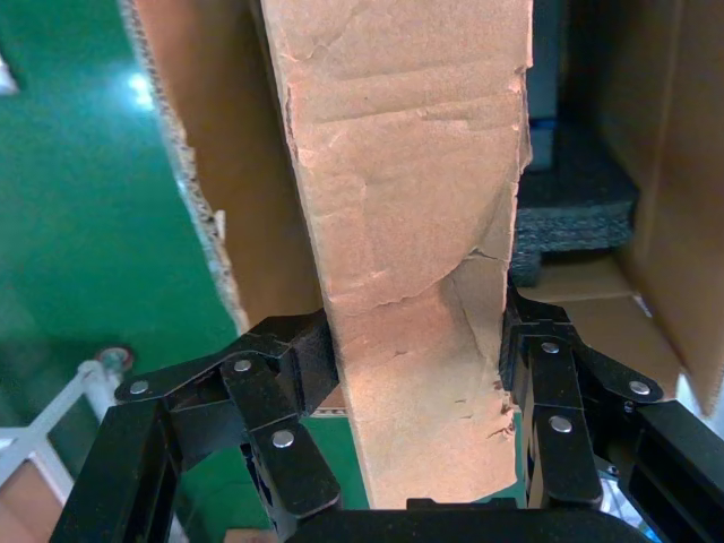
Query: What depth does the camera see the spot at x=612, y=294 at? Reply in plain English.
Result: It's about 389 millimetres away.
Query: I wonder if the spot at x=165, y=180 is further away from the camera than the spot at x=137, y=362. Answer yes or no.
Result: No
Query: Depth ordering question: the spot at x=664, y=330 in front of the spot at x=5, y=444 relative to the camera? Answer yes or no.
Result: Yes
